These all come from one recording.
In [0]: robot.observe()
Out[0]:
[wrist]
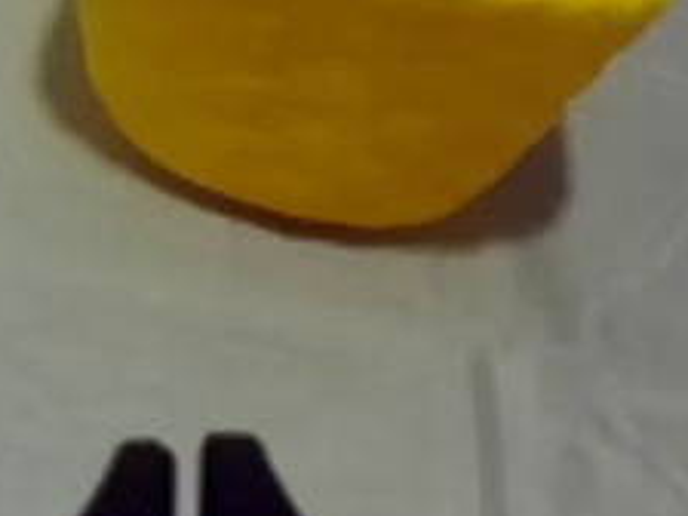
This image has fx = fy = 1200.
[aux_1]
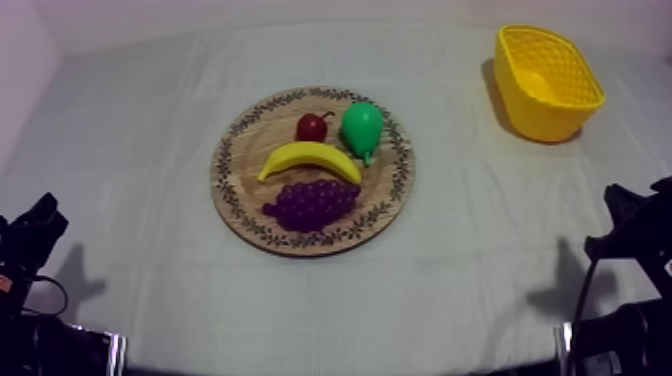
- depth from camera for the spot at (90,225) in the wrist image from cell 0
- 344 millimetres
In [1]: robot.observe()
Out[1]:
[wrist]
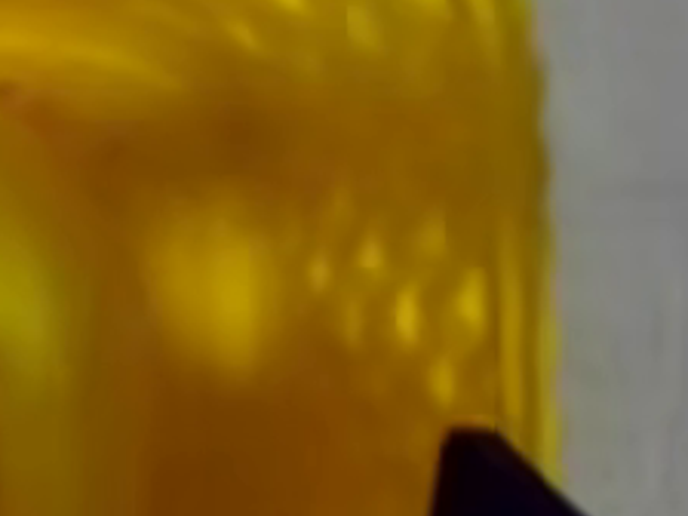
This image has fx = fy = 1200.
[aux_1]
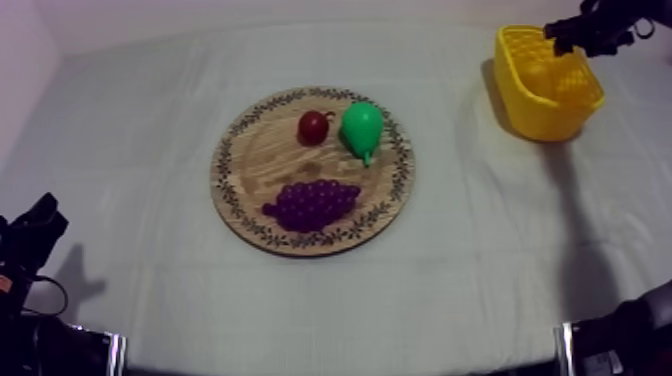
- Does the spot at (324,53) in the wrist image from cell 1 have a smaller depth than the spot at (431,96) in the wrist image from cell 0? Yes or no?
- yes
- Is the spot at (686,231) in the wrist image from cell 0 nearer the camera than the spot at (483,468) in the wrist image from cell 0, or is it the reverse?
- the spot at (483,468) in the wrist image from cell 0
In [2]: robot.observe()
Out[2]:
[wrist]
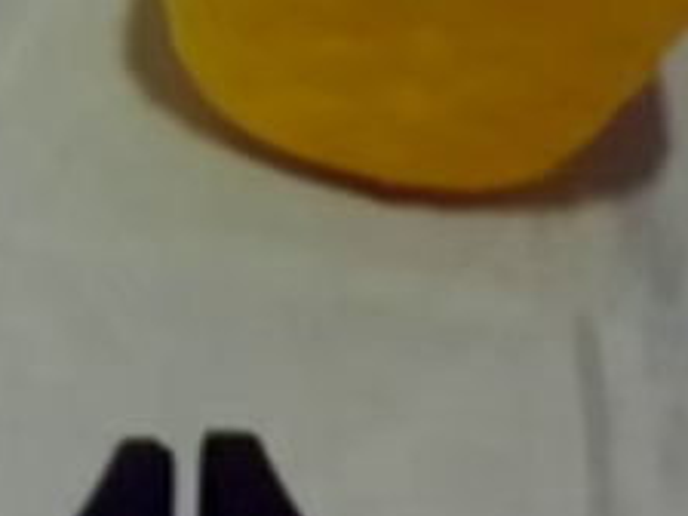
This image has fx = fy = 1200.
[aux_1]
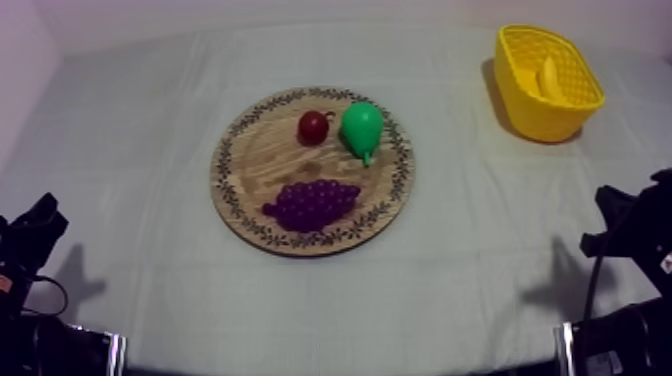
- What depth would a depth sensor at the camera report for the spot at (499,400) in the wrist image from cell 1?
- 215 millimetres
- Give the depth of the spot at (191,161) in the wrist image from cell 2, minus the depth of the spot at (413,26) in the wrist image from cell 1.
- 131 millimetres
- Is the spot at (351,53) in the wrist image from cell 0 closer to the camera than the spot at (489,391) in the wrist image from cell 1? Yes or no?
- no
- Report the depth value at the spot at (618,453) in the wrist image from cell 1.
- 307 millimetres
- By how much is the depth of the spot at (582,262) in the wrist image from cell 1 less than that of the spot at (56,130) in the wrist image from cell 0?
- 54 millimetres
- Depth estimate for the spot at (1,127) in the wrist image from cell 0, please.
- 359 millimetres
